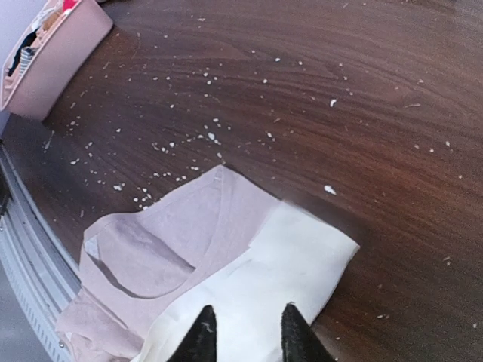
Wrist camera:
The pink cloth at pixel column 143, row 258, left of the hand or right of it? Left, I think.
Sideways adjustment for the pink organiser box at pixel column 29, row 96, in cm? Looks like 34 cm to the left.
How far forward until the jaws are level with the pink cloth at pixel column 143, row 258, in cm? About 10 cm, forward only.
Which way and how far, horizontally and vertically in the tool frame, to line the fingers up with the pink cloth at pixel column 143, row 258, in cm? Move the gripper 9 cm to the left and 6 cm down.
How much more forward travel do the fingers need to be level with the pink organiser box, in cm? Around 25 cm forward.
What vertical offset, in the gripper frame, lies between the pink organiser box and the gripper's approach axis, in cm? Just 9 cm up.
